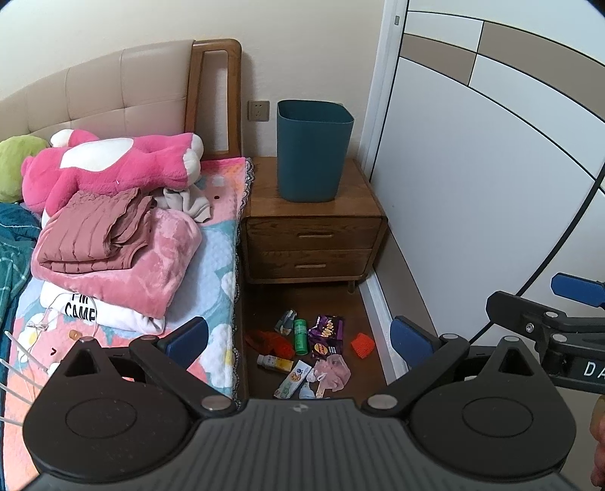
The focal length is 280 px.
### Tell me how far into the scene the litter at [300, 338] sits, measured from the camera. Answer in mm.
1048 millimeters

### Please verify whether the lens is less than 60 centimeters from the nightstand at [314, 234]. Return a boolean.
false

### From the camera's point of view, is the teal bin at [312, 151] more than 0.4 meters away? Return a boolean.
true

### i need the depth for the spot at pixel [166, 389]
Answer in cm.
6.4 centimeters

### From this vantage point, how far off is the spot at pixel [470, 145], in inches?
22.2 inches

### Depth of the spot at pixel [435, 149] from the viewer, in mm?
714 millimeters

